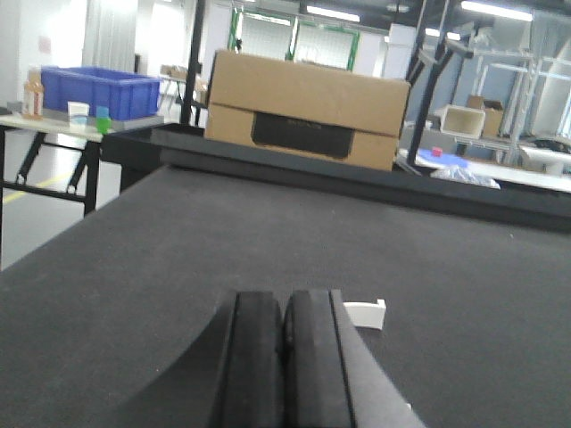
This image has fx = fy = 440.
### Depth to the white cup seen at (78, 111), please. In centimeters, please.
155.9 cm

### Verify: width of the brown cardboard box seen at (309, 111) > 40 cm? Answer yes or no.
No

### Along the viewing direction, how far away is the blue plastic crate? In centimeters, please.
169.9 cm

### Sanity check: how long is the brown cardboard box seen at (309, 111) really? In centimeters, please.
46.2 cm

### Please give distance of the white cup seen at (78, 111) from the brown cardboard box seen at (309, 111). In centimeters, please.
92.0 cm

